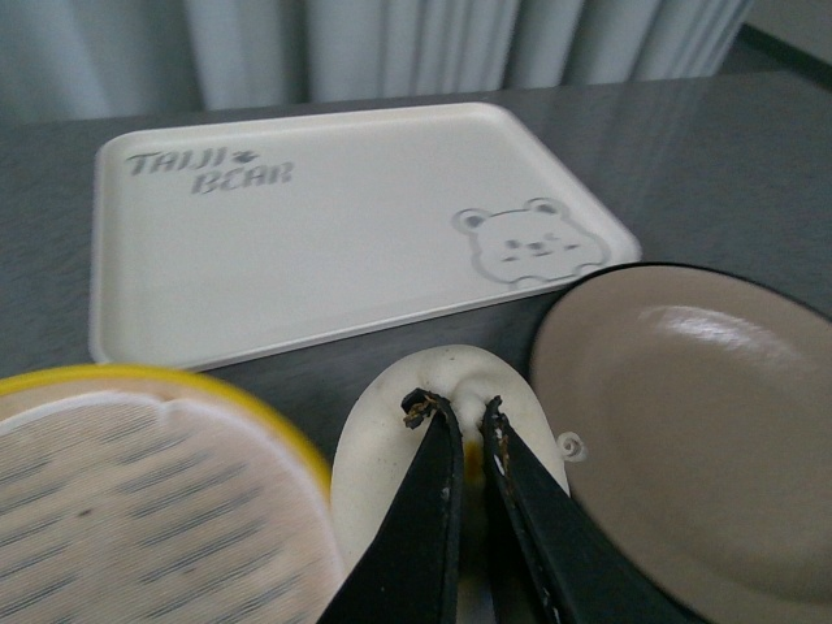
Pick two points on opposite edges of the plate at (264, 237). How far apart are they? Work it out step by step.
True size ≈ 39.2 cm
Opposite edges: (92, 257), (606, 210)
Size in pixels = √((606 - 92)² + (257 - 210)²) = 516 px
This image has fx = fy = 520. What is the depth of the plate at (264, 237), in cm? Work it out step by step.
Distance = focal length × true size / size in pixels = 520 × 39.2 / 516 = 39.5 cm
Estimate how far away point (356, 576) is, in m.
0.060
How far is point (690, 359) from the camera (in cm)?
31.8
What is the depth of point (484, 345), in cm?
33.4
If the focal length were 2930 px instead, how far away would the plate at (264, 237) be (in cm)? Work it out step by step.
Distance = focal length × true size / size in pixels = 2930 × 39.2 / 516 = 222.6 cm
